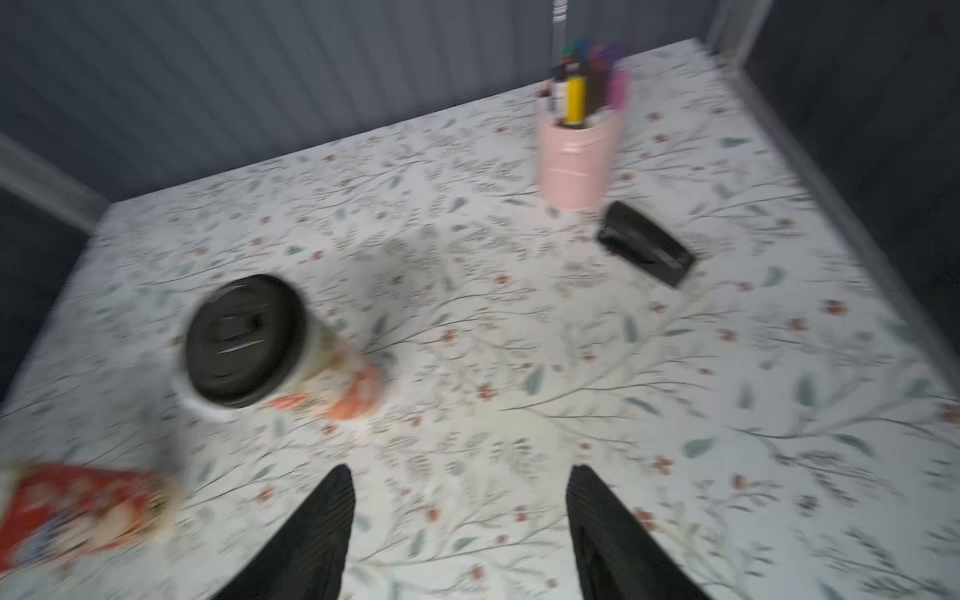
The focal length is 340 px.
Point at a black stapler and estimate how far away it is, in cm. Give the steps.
Pixel: (631, 236)
Edges: (634, 264), (657, 226)
Size in pixels = sqrt((657 - 634)**2 + (264 - 226)**2) = 44 px
Actual size ~ 4.5 cm
Distance = focal length * actual size / size in pixels = 340 * 4.5 / 44 = 34.8 cm
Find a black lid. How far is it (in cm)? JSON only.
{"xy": [248, 326], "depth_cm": 21.8}
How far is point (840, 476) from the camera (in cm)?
26.5
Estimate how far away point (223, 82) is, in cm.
51.4
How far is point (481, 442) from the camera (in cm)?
33.5
